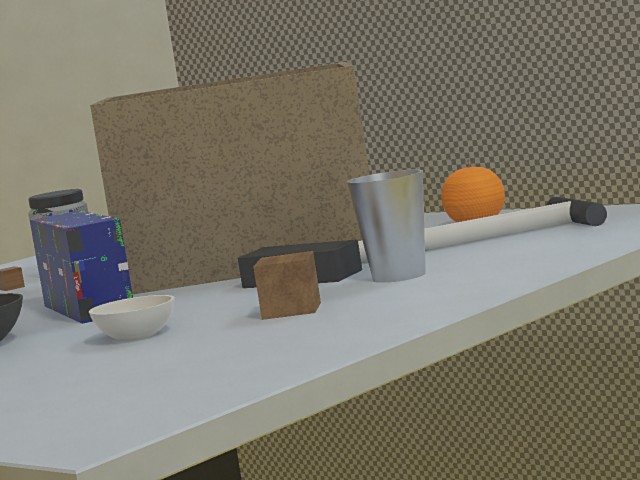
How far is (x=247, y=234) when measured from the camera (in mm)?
1842

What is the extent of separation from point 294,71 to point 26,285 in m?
0.436

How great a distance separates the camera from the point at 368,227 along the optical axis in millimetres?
1661

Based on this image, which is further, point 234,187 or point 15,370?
point 234,187

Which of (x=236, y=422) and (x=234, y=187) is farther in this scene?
(x=234, y=187)

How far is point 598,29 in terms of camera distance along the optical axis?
2072 millimetres

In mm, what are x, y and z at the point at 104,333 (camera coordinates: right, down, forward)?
(-216, 94, 1619)

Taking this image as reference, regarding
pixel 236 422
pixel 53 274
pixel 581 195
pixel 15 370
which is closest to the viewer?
pixel 236 422

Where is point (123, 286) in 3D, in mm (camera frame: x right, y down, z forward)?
(-208, 49, 1711)

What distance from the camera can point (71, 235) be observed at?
1.686 meters

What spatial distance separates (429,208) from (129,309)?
0.790 meters

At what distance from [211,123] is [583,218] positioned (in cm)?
43.6

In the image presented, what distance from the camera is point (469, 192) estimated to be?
6.397ft

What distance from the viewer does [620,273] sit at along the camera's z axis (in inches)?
64.05

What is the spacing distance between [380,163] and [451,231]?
0.532 meters

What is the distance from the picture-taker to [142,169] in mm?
1828

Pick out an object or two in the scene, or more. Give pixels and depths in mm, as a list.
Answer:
- box (80, 262): 1691 mm
- hammer (512, 223): 1853 mm

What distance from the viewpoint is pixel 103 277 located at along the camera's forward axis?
67.00 inches
